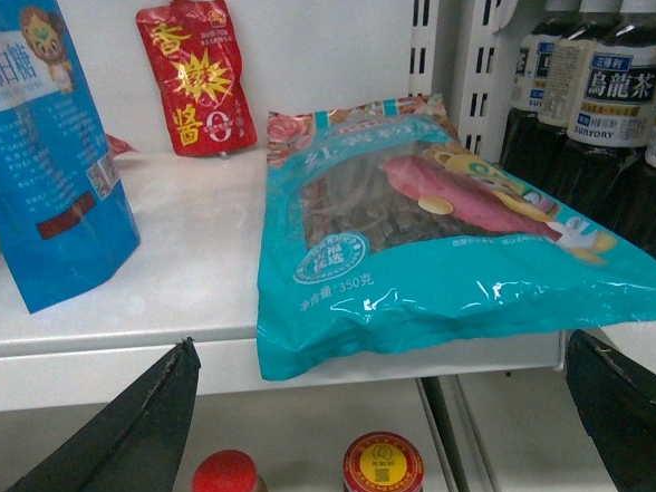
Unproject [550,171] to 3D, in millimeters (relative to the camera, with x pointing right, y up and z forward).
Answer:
(216, 73, 432)

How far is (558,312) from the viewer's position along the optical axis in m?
0.203

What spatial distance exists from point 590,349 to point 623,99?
1.095 ft

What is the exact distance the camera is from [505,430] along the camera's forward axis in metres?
0.524

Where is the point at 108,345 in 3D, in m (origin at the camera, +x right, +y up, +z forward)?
(-0.115, -0.053, 0.237)

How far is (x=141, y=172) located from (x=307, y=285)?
31.0 centimetres

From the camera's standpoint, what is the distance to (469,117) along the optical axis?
21.41 inches

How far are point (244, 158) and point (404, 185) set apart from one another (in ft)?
0.834

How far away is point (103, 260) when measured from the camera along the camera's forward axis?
0.912ft

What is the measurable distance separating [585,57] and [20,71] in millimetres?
411

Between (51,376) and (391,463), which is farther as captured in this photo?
(391,463)

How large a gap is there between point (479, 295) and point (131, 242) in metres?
0.233

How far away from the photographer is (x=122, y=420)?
0.073 metres

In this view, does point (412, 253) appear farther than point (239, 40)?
No

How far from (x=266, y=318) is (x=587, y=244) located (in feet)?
0.586

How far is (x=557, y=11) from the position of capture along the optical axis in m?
0.445

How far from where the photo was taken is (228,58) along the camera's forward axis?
18.75 inches

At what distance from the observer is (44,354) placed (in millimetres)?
236

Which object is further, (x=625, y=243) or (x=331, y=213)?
(x=331, y=213)

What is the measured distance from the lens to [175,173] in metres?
0.457

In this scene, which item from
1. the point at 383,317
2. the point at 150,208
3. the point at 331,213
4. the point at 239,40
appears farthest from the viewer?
the point at 239,40

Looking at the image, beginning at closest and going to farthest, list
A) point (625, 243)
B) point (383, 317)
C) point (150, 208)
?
point (383, 317), point (625, 243), point (150, 208)

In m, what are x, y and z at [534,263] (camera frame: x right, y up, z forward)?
(0.100, -0.009, 0.213)
